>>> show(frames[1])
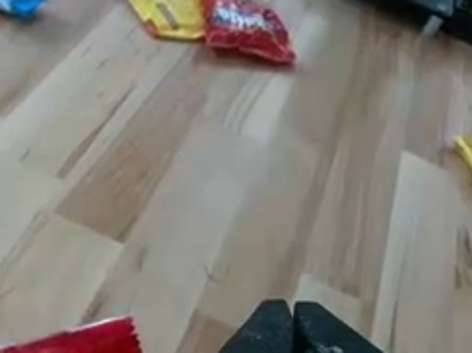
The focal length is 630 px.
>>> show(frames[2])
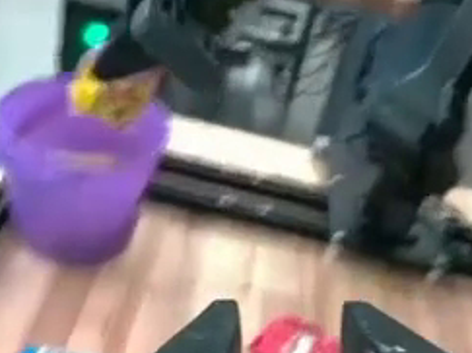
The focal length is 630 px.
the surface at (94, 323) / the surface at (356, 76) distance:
57.3 inches
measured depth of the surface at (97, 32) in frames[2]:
83.2 inches
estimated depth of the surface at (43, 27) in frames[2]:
122.2 inches
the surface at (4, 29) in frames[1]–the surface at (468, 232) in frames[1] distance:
12.4 inches
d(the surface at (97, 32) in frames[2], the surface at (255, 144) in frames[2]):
58.6 inches
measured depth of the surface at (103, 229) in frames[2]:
21.0 inches
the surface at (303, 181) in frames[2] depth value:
28.3 inches
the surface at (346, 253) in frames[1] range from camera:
13.8 inches
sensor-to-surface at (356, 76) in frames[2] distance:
71.6 inches
